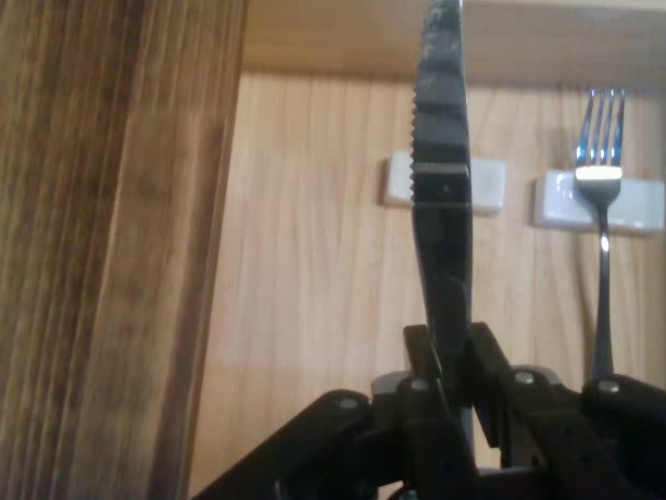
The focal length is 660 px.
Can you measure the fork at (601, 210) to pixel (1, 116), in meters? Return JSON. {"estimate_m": 0.338}
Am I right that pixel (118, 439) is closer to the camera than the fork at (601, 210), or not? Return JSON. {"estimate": true}
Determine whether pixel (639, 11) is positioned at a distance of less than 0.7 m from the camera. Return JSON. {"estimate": true}
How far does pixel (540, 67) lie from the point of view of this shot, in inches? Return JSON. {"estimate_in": 16.7}
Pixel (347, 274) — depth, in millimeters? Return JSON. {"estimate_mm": 416}
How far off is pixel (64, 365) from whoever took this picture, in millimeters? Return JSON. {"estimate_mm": 300}
